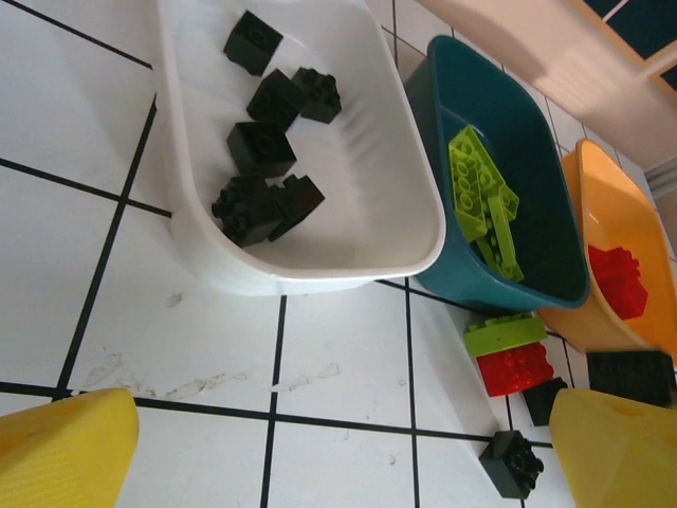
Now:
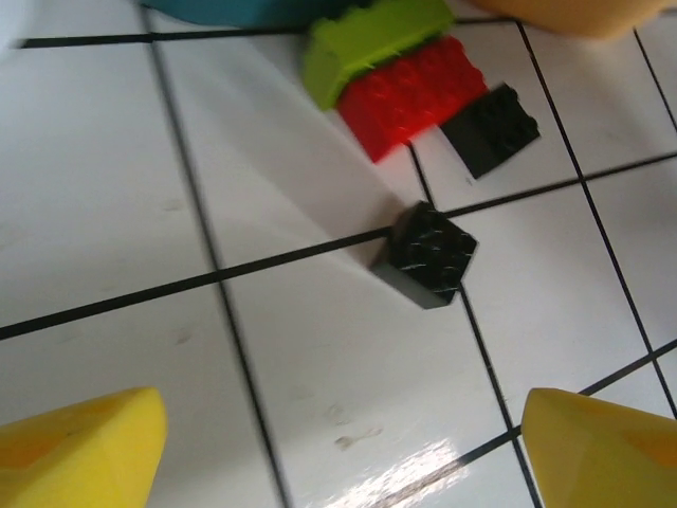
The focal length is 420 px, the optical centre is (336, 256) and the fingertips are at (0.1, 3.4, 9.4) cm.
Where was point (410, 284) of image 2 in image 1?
[505, 477]
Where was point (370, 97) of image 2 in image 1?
[504, 364]
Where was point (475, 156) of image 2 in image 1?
[539, 414]
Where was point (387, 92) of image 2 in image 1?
[512, 364]
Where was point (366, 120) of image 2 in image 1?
[496, 373]
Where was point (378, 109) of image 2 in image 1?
[505, 371]
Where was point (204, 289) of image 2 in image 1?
[406, 436]
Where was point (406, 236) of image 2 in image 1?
[510, 448]
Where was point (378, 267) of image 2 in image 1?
[484, 459]
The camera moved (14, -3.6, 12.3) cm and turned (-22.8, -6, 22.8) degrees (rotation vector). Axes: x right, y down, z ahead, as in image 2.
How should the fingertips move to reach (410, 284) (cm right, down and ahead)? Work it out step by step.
In image 1: (505, 477)
Lens distortion: small
Corrected for the turn = (505, 477) rotated by (22.8, 6, -22.8) degrees = (580, 217)
Shift in x = 580 - 410 = 170 px
Pixels from centre = 580 - 336 = 244 px
Depth = (focal length · move right - pixels from centre · move ahead) / shift = (420 · 14 - 244 · 12.3) / 170 = (5880 - 3001.2) / 170 = 2878.8 / 170 = 16.9 cm
Right of the camera = (x - centre x) · depth / focal length = (410 - 336) · 16.9 / 420 = 3.0 cm
Down from the camera = (y - centre y) · depth / focal length = (284 - 256) · 16.9 / 420 = 1.1 cm
Offset = (right, down, depth) - fingertips = (3.0, 1.1, 16.9) - (0.1, 3.4, 9.4) = (2.9, -2.3, 7.5) cm
Between the fingers? no
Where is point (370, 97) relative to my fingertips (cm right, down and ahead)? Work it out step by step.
In image 1: (504, 364)
Lens distortion: small
Corrected for the turn = (504, 364) rotated by (22.8, 6, -22.8) degrees = (556, 112)
Shift in x = 556 - 370 = 186 px
Pixels from centre = 556 - 336 = 220 px
Depth = (focal length · move right - pixels from centre · move ahead) / shift = (420 · 14 - 220 · 12.3) / 186 = (5880 - 2706) / 186 = 3174 / 186 = 17.1 cm
Right of the camera = (x - centre x) · depth / focal length = (370 - 336) · 17.1 / 420 = 1.4 cm
Down from the camera = (y - centre y) · depth / focal length = (97 - 256) · 17.1 / 420 = -6.5 cm
Offset = (right, down, depth) - fingertips = (1.4, -6.5, 17.1) - (0.1, 3.4, 9.4) = (1.3, -9.9, 7.7) cm
Between the fingers? no
